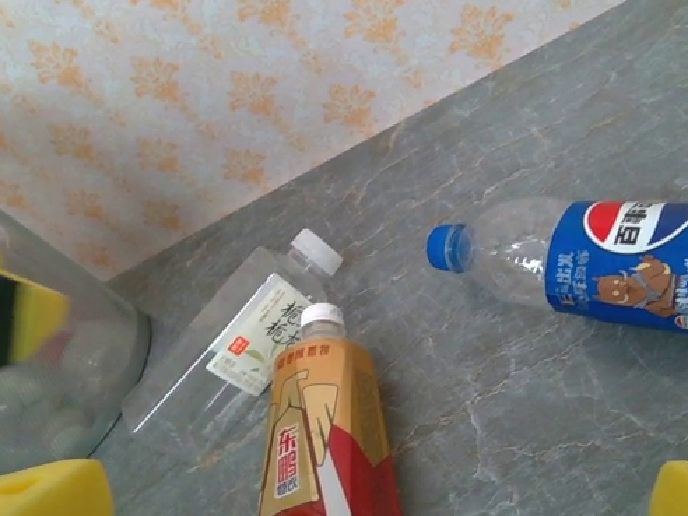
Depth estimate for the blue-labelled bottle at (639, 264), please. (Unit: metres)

0.237

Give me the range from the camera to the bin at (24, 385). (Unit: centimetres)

47.9

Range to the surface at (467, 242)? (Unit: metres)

0.322

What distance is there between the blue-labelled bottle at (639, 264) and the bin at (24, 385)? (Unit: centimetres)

48.5

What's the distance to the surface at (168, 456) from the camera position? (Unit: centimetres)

45.4

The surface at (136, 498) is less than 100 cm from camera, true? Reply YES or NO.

YES

